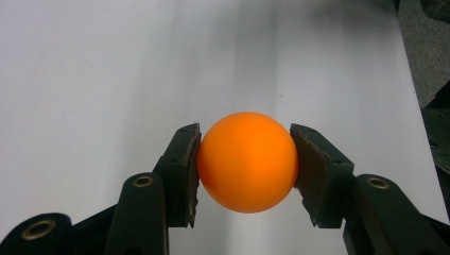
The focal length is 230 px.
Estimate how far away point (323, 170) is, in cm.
6.6
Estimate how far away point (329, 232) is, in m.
0.178
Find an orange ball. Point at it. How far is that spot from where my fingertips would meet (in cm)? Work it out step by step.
Where the fingertips would meet: at (244, 142), depth: about 11.4 cm
Orange ball: at (247, 162), depth: about 6.9 cm
Forward = object depth - fingertip depth = 6.9 - 11.4 = -4.5 cm
Right of the fingertips: about -0.3 cm
Down from the fingertips: about 0.3 cm
Total distance = sqrt(forward^2 + right^2 + down^2) = sqrt((-4.5)^2 + (-0.3)^2 + 0.3^2) = 4.5 cm
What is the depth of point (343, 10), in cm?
24.8
